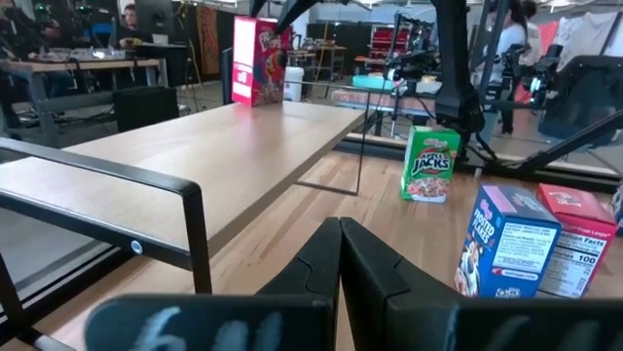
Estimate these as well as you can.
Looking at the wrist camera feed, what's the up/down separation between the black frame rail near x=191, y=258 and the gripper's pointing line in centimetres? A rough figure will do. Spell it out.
Down three centimetres.
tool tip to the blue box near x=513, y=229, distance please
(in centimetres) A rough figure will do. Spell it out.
Twenty-one centimetres.
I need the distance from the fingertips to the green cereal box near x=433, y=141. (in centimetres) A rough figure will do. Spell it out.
Forty-four centimetres.
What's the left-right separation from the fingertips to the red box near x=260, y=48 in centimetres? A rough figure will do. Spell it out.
Left nine centimetres.
